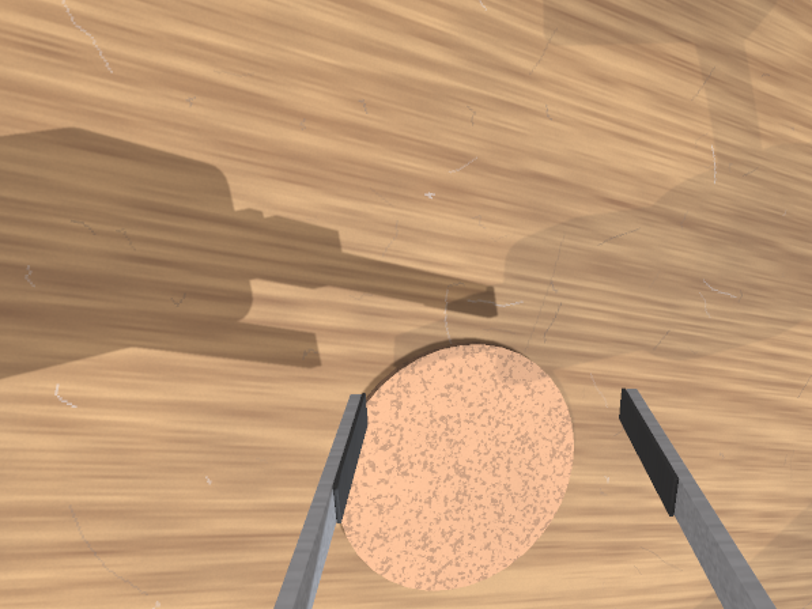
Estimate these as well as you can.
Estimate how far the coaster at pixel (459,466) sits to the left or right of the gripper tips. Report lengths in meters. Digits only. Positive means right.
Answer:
-0.01
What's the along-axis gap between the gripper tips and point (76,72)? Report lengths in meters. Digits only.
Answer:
0.02
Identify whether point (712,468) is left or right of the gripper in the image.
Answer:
right
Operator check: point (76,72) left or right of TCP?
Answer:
left
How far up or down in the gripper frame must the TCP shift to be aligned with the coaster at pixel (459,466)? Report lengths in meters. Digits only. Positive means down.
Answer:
0.04
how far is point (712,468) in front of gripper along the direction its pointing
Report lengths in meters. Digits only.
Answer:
0.06
